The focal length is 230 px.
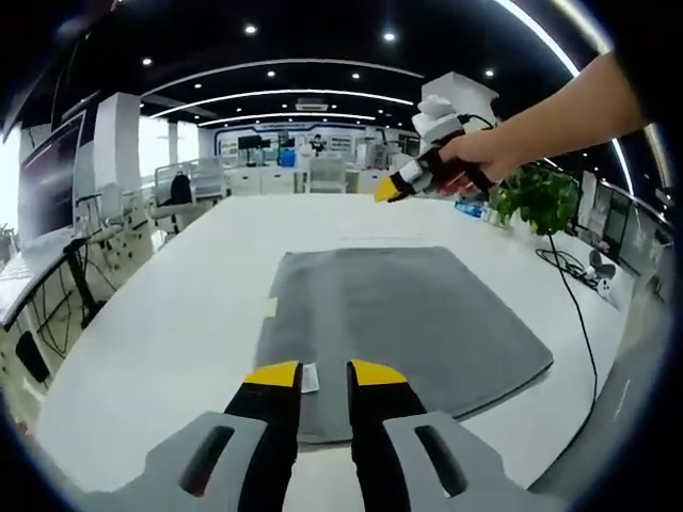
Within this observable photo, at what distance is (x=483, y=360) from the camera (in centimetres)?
21.1

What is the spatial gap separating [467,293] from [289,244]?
0.373 m

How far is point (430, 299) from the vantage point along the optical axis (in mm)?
328

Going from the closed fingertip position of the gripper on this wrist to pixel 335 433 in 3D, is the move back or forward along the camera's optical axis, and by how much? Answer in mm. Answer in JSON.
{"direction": "forward", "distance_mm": 24}

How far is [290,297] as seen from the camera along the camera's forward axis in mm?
320

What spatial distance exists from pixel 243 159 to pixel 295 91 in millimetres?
2195

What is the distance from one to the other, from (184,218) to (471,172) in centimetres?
310.1

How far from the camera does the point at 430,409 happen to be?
164 mm

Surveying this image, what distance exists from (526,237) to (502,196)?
0.718 feet

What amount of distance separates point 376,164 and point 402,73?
2.042 metres

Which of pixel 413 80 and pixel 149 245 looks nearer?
pixel 149 245

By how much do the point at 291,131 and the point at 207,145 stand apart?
8.550 feet

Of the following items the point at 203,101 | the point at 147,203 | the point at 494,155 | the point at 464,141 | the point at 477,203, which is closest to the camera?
the point at 494,155

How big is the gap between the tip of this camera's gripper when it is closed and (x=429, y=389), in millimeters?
139

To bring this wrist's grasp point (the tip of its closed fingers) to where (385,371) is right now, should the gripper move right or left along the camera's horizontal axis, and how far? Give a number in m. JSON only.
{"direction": "right", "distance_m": 0.026}

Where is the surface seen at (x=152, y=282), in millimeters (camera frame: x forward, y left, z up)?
(321, 340, -40)

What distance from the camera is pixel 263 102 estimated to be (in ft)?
16.088

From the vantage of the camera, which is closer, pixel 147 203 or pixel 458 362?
pixel 458 362

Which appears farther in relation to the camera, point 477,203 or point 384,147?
point 384,147

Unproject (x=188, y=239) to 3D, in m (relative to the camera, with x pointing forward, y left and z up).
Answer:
(0.510, 0.387, 0.057)

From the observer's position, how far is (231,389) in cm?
17.5

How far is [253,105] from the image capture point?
16.271 feet

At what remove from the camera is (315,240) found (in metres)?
0.524

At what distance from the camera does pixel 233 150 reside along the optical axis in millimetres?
5457

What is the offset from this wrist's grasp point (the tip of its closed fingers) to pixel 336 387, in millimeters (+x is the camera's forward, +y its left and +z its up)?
(68, -5, -70)

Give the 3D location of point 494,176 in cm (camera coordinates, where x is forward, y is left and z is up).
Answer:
(23.2, -21.4, 11.3)

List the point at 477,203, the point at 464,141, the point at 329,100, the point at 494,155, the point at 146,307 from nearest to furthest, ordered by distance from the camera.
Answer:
1. the point at 494,155
2. the point at 464,141
3. the point at 146,307
4. the point at 477,203
5. the point at 329,100
